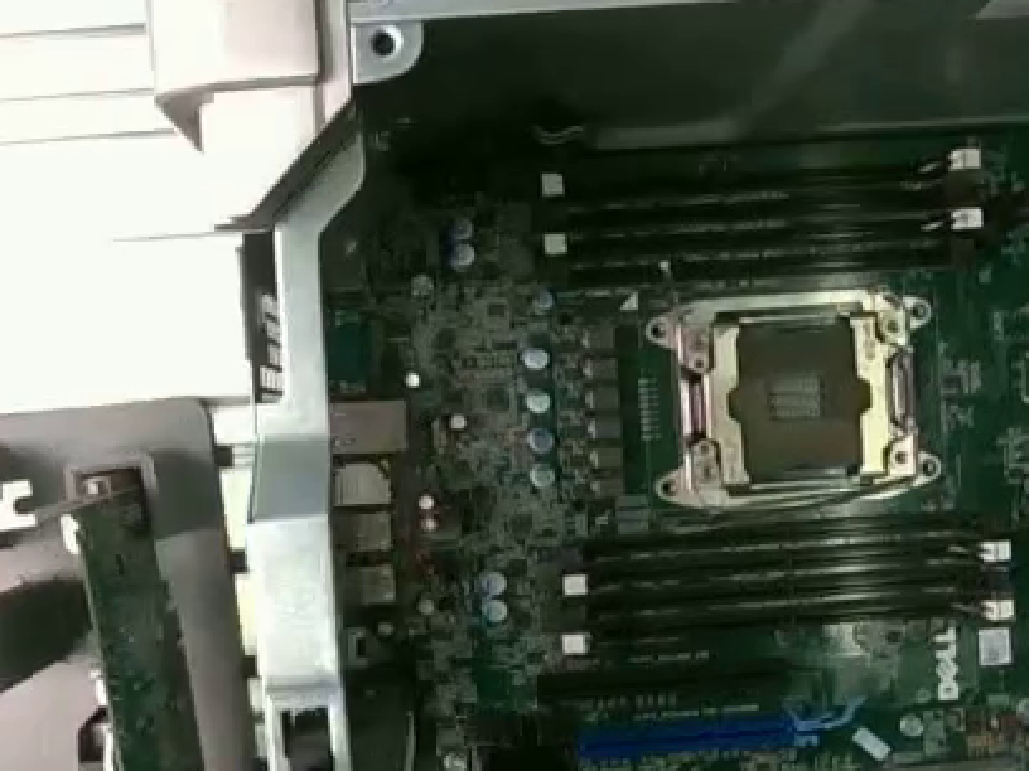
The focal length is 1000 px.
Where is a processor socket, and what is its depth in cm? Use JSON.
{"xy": [793, 381], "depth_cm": 35.4}
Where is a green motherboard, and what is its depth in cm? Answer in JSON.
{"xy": [866, 595], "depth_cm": 35.7}
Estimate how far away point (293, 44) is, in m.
0.202
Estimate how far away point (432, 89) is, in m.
0.278
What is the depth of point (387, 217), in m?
0.354
